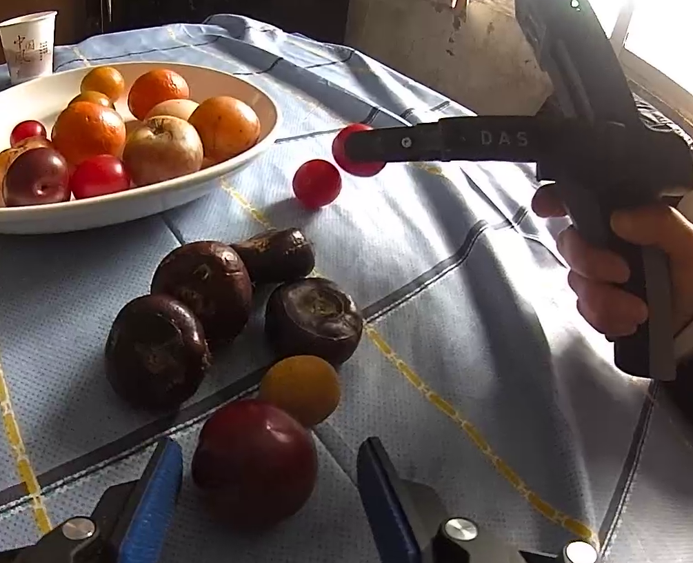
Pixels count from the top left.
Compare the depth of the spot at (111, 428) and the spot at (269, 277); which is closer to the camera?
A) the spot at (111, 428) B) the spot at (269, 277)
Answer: A)
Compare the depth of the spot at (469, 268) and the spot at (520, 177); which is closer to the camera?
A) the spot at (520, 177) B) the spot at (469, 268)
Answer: B)
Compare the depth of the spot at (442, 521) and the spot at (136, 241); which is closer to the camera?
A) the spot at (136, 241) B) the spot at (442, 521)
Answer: B)
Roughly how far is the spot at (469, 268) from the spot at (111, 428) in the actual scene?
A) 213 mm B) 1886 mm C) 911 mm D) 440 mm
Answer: A)
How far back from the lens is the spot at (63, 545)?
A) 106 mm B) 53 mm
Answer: B)
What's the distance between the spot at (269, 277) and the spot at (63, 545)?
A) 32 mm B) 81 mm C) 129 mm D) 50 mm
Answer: C)
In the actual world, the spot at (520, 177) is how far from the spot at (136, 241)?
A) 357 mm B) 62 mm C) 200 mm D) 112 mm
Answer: A)
